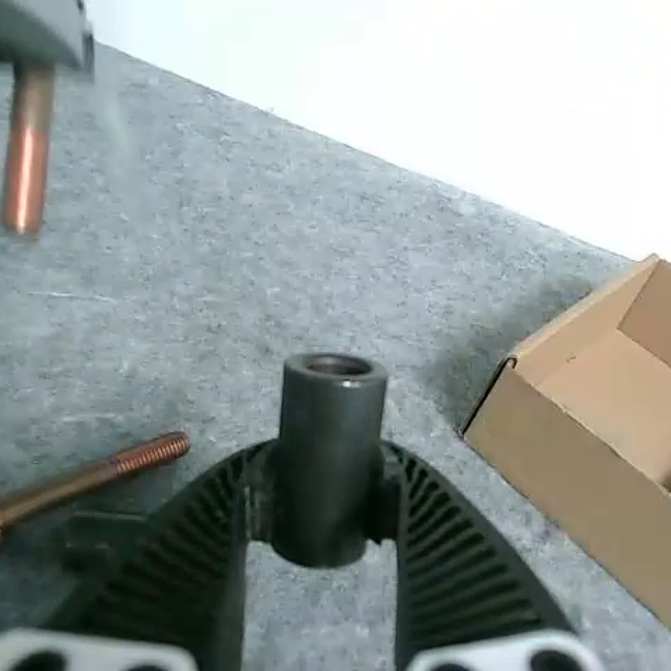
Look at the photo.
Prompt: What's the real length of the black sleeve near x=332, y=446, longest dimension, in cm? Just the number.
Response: 3.8

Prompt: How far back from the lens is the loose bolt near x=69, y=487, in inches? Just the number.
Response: 7.9

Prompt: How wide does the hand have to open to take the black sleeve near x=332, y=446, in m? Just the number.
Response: 0.020

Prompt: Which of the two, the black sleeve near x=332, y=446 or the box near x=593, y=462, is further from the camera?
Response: box

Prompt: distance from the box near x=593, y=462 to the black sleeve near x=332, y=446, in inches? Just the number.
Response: 6.1

